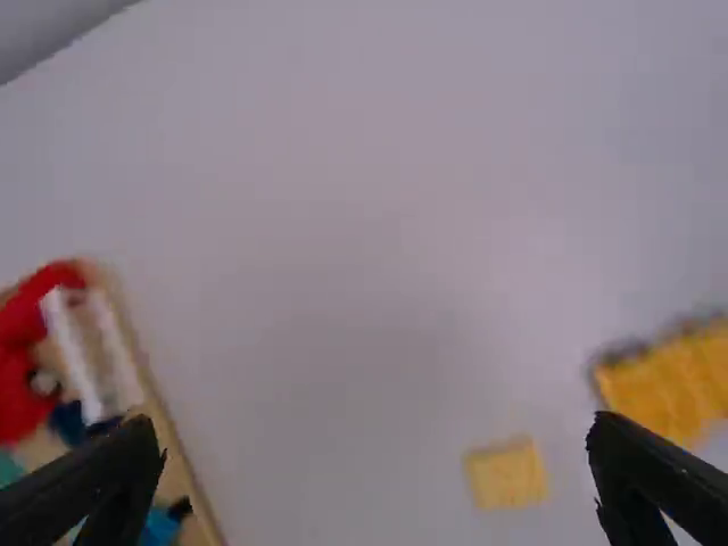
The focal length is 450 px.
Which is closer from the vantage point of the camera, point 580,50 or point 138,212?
point 580,50

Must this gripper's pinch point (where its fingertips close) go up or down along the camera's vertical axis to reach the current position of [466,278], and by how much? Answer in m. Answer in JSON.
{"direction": "up", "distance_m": 0.034}

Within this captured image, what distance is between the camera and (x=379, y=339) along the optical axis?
310 mm

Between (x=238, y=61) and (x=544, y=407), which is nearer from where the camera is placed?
(x=544, y=407)

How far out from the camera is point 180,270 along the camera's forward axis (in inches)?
13.22

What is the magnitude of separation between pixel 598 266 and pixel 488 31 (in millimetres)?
179

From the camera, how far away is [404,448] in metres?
0.305

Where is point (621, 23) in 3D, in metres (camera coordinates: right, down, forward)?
(0.166, -0.170, 0.294)

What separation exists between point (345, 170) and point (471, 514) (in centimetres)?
25.3

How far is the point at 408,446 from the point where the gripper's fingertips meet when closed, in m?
0.226

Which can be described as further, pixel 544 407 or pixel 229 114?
pixel 229 114

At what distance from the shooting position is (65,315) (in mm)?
312

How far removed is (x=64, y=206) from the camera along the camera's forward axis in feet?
1.161

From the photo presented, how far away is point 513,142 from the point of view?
30.2 cm

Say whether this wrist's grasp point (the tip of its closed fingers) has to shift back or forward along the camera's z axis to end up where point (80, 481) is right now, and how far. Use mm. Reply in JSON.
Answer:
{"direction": "back", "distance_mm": 25}

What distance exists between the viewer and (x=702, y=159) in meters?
0.283

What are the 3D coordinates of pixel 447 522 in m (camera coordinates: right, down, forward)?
(0.050, 0.166, 0.298)

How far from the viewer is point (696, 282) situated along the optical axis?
28.1 centimetres

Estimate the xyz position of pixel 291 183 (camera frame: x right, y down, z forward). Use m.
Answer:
(-0.060, -0.068, 0.325)

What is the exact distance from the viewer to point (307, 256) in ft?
1.053

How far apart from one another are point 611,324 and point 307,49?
289 mm

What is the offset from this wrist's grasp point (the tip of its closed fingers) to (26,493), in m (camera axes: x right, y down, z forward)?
(-0.050, -0.004, -0.032)

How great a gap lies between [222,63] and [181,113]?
50mm

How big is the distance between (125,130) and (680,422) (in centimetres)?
43.7

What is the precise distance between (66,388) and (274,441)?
17.1 centimetres
